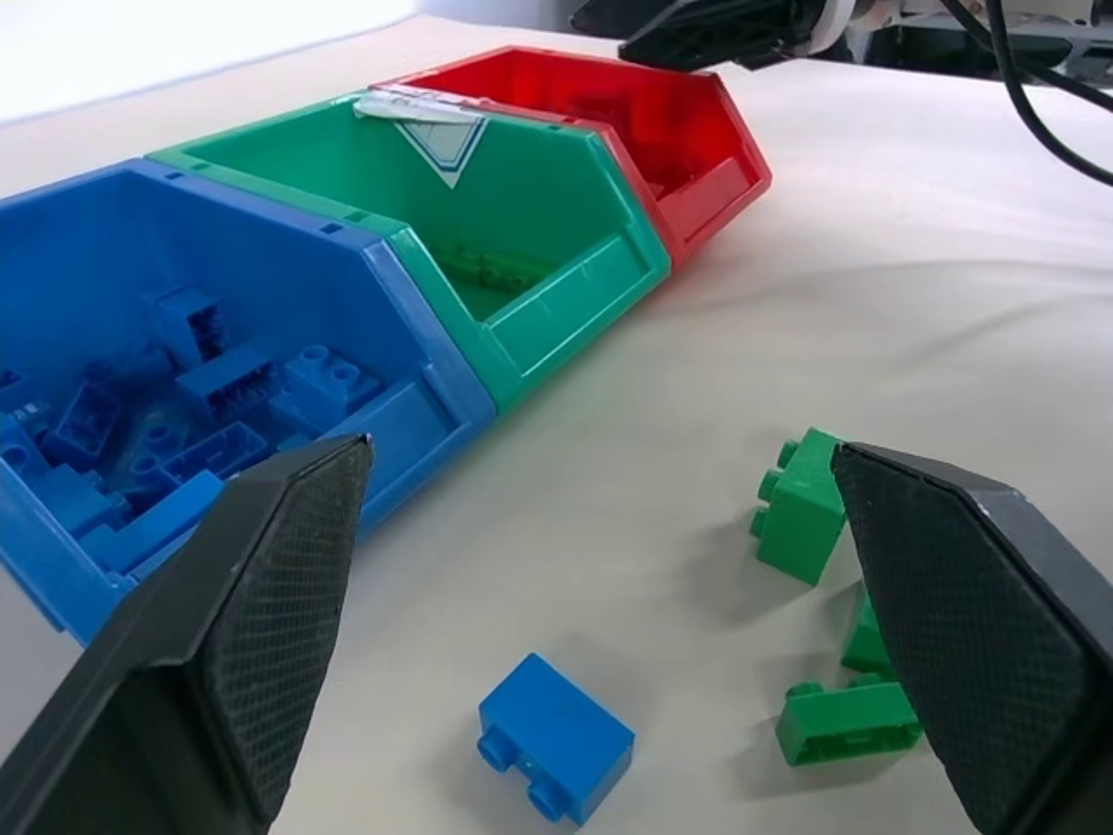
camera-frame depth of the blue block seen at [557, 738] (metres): 0.151
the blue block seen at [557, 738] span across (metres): 0.021
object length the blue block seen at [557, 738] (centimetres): 3.3
